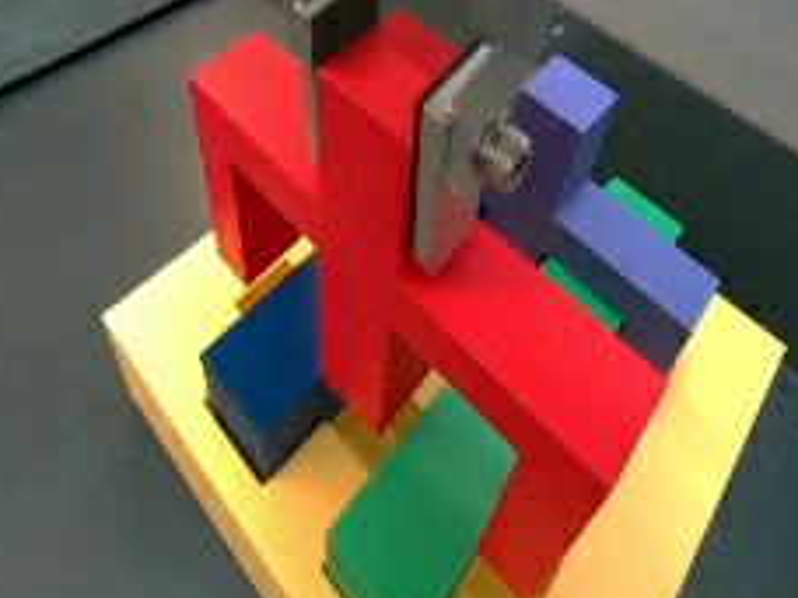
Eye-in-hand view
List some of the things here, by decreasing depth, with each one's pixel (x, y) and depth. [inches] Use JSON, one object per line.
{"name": "green block", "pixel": [642, 208], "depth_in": 10.4}
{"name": "green block", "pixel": [551, 267], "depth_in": 9.4}
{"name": "blue block", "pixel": [558, 211], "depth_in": 9.2}
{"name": "purple block", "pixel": [663, 292], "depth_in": 8.5}
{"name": "purple block", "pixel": [565, 113], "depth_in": 8.4}
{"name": "blue block", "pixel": [267, 393], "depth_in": 7.9}

